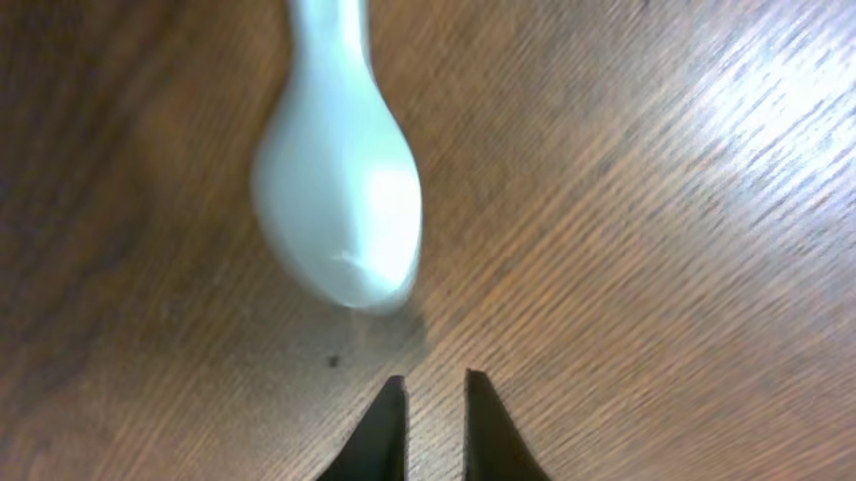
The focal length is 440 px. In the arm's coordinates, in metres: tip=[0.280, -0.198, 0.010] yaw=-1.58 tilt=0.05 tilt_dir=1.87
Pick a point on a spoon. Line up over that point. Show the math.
Spoon: at (337, 195)
Going straight down, the gripper lands at: (427, 342)
Error right in the picture ≈ -0.019 m
Error up in the picture ≈ 0.040 m
Picture right, in the arm's axes = (cos(yaw), sin(yaw)) = (cos(-1.58), sin(-1.58)) = (-0.009, -1.000)
Picture up, in the arm's axes = (-sin(yaw), cos(yaw)) = (1.000, -0.009)
Move = error right × picture right + error up × picture up = -0.019 × (-0.009, -1.000) + 0.040 × (1.000, -0.009) = (0.040, 0.019) m
Goal = tip + move = (0.280, -0.198) + (0.040, 0.019) = (0.320, -0.179) m
Length of the move = √(0.040² + 0.019²) = 0.044 m
Lined up already (within 0.02 m)? 0.044 ≥ 0.02, so no
